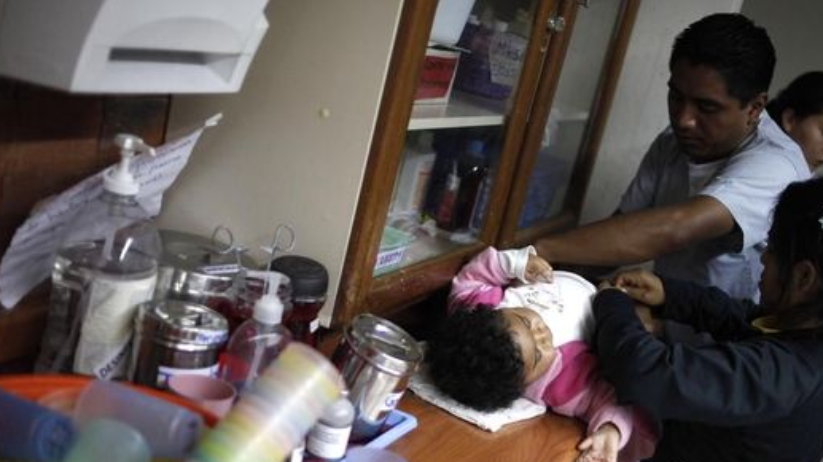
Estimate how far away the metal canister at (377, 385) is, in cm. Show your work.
Edges: (407, 332), (352, 441)
True size ≈ 17.4 cm
Apparent size = √((407 − 352)² + (441 − 332)²) = 122 px
Focal length ≈ 920 px
Distance from the camera = focal length × true size / apparent size = 920 × 17.4 / 122 = 131.2 cm
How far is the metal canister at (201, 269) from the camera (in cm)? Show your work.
Edges: (160, 263), (243, 280)
True size ≈ 11.8 cm
Apparent size = √((243 − 160)² + (280 − 263)²) = 85 px
Distance from the camera = focal length × true size / apparent size = 920 × 11.8 / 85 = 127.7 cm
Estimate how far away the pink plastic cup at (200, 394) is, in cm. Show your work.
Edges: (172, 375), (229, 409)
True size ≈ 7.9 cm
Apparent size = √((229 − 172)² + (409 − 375)²) = 66 px
Distance from the camera = focal length × true size / apparent size = 920 × 7.9 / 66 = 110.1 cm
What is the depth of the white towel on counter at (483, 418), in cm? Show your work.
Edges: (409, 382), (538, 417)
True size ≈ 22.7 cm
Apparent size = √((538 − 409)² + (417 − 382)²) = 134 px
Distance from the camera = focal length × true size / apparent size = 920 × 22.7 / 134 = 155.9 cm
